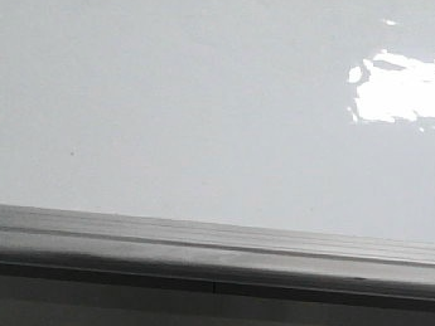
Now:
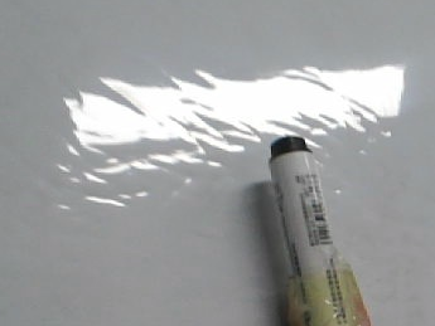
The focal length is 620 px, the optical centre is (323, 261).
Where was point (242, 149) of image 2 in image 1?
out of view
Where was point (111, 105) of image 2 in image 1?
out of view
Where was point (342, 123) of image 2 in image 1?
out of view
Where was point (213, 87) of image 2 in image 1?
out of view
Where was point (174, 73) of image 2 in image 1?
out of view
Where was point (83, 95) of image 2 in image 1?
out of view
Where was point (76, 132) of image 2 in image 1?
out of view
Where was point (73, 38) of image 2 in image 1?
out of view
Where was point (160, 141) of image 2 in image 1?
out of view
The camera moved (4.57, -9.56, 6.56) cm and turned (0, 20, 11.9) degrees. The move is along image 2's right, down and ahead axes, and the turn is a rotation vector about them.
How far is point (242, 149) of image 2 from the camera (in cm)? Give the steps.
In image 1: out of view, so can't triangulate
Estimated depth ~ 21.9 cm
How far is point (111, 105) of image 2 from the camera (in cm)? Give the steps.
In image 1: out of view, so can't triangulate
Estimated depth ~ 20.6 cm
